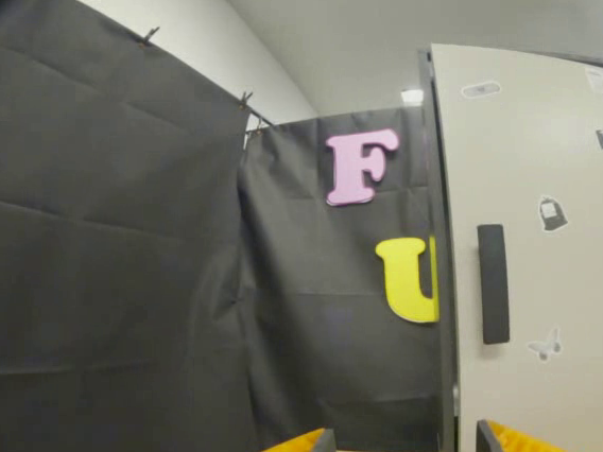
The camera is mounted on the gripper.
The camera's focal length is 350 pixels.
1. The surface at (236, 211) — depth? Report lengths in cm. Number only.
119.9
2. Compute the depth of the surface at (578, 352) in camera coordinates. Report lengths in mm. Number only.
268
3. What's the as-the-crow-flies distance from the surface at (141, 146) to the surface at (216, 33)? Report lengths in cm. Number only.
126.8
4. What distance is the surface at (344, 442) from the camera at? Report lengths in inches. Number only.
33.1
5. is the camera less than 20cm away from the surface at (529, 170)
No.
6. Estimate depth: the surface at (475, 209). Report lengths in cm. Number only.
35.3
